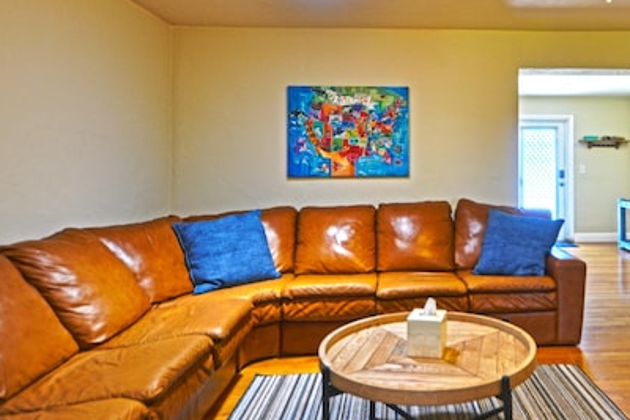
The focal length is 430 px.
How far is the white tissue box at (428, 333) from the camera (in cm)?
173.3
